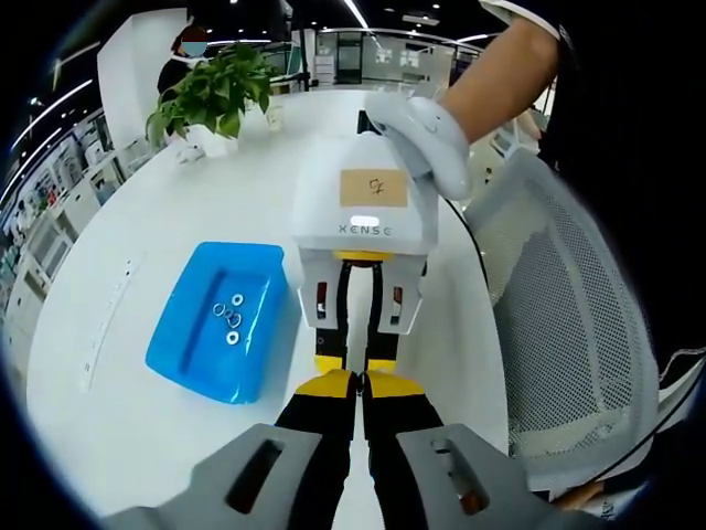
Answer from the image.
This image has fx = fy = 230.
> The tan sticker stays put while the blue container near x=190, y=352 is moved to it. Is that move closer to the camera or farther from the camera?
closer
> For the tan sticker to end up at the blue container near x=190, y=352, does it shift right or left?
left
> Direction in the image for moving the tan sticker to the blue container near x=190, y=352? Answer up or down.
down
